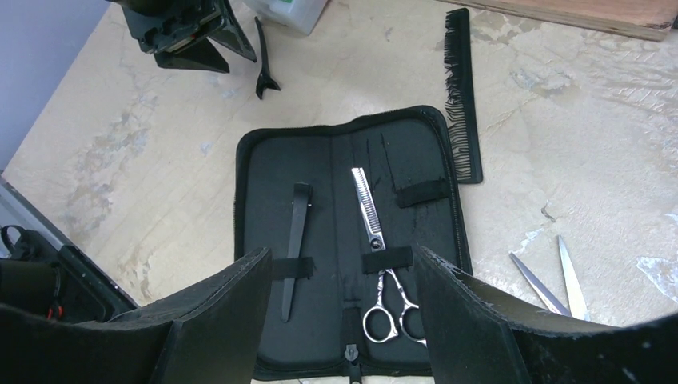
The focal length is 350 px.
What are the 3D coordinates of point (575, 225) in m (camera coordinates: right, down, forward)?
(0.166, 0.020, 0.249)

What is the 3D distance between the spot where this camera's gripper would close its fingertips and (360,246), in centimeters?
14.5

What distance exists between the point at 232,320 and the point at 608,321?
249 mm

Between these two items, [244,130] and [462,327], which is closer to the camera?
[462,327]

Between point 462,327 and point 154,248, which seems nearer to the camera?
point 462,327

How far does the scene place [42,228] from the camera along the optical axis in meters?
0.447

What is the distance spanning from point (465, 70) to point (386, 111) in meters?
0.078

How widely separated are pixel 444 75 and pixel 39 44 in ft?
1.965

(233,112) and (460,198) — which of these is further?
(233,112)

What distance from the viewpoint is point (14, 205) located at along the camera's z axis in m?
0.481

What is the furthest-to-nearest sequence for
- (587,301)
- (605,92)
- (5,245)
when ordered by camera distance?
(5,245), (605,92), (587,301)

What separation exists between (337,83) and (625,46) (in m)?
0.243

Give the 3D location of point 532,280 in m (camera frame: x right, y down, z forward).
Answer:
(0.135, 0.060, 0.248)

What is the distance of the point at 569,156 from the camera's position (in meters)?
0.262

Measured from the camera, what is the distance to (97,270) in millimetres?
400

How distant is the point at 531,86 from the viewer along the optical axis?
286 millimetres

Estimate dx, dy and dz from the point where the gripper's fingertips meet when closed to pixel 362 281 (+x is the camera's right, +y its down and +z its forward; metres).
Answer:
(0.016, 0.043, 0.135)

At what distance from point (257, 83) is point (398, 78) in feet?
0.531

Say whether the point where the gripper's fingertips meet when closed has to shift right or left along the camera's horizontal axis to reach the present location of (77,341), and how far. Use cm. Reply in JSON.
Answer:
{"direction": "left", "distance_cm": 3.2}

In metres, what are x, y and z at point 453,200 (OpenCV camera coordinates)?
(0.083, 0.003, 0.267)

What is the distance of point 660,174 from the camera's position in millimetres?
240

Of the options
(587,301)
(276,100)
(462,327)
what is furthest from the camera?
(276,100)

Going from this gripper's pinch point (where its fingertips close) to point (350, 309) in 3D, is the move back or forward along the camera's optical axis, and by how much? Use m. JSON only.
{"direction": "forward", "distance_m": 0.130}

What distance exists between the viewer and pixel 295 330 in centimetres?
28.2

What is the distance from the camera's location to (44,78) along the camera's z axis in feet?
1.765

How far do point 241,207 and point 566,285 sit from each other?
0.262 metres

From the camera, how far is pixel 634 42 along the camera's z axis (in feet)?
0.879
